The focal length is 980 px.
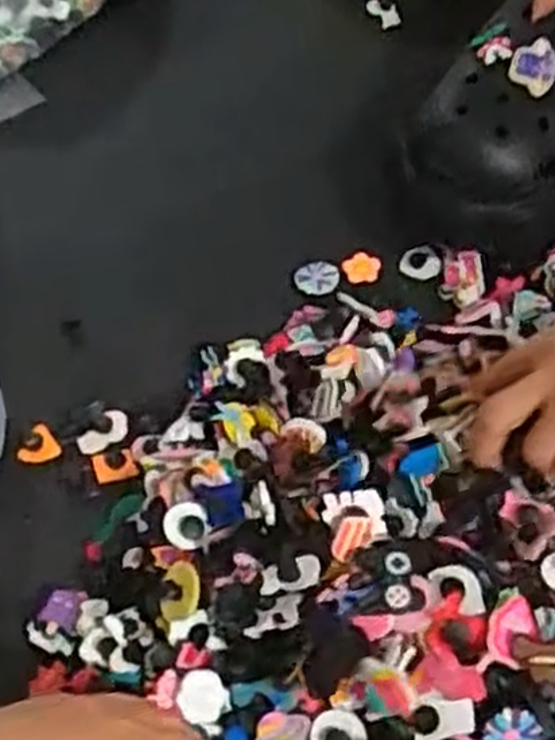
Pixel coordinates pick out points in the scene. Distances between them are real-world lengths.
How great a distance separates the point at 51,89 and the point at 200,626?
485 mm

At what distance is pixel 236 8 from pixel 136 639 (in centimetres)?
55.3

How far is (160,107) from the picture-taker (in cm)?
78.1

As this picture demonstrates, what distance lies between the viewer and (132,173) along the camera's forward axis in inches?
29.13

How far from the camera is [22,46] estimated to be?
763 mm

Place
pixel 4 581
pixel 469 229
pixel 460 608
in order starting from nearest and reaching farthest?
pixel 460 608 → pixel 4 581 → pixel 469 229

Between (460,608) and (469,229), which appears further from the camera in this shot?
(469,229)

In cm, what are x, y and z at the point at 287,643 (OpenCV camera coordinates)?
(0.5, 12.8, 45.7)

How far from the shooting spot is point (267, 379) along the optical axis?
0.56 m

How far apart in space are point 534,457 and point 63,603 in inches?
9.69

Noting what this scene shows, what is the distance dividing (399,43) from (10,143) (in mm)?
305

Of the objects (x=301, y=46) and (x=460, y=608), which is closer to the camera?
(x=460, y=608)

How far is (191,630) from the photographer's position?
460 millimetres

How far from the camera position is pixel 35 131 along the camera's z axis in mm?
770

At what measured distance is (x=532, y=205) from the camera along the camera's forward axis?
0.59m

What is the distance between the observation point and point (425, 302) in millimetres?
620

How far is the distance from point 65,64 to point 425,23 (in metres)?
0.28

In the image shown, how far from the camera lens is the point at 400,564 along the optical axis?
0.43 metres

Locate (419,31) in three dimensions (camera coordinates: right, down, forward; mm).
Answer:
(110, -259, 756)

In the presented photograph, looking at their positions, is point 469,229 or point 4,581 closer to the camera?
point 4,581

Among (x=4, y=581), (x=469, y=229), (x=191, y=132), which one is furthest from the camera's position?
(x=191, y=132)

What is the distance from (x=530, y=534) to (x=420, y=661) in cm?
9.9

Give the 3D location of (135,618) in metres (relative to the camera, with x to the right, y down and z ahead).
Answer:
(-0.069, 0.121, 0.479)
